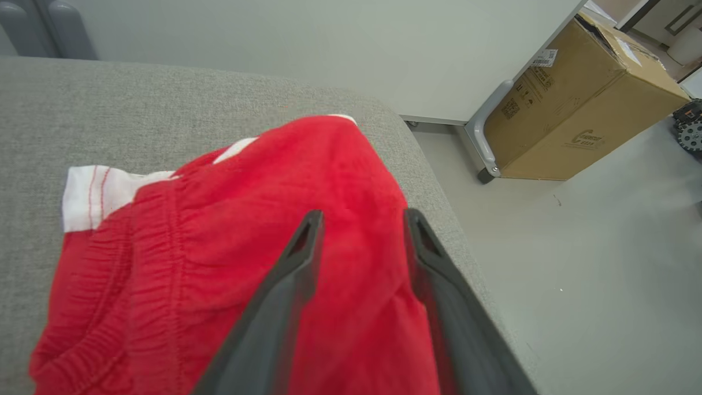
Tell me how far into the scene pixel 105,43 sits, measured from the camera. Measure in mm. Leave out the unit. 438
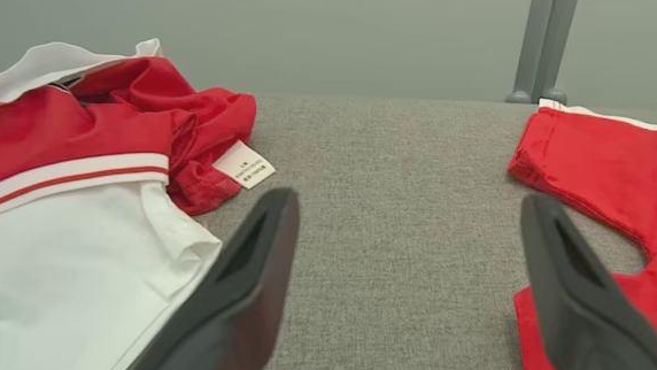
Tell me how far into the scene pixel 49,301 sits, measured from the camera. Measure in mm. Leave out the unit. 235
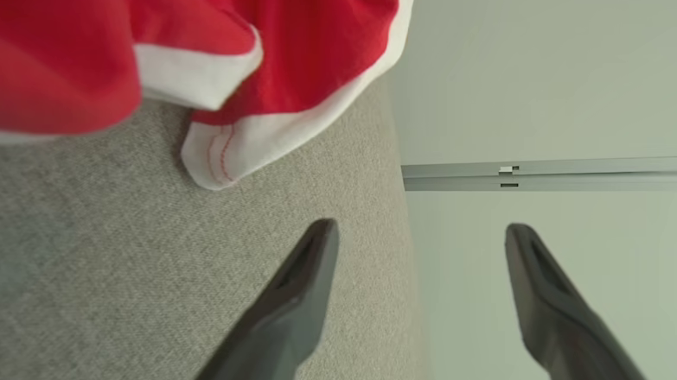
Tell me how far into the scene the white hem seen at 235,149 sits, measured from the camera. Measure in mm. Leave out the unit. 132
